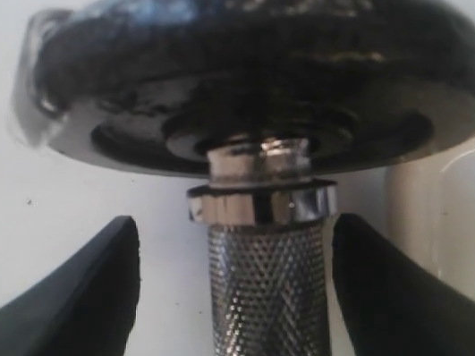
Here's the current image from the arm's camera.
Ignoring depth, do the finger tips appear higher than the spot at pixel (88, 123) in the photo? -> No
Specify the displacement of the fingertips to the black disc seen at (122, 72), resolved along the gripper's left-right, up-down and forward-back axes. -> Left 2 cm, up 6 cm, back 4 cm
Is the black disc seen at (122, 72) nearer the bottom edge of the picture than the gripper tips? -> No
